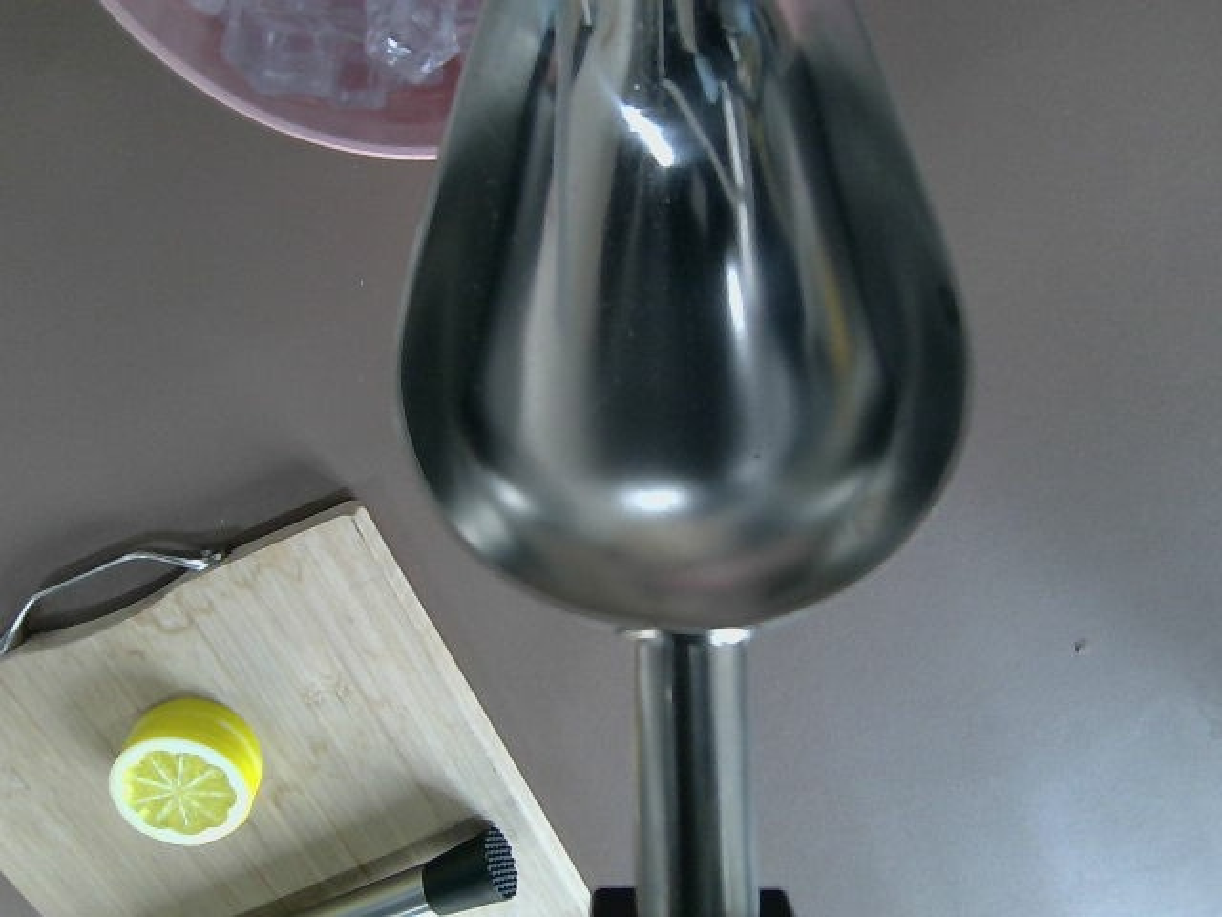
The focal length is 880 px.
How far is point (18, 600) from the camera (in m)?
0.382
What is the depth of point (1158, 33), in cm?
32.7
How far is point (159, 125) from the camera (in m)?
0.320
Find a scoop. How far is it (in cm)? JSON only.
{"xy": [684, 354], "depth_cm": 11.3}
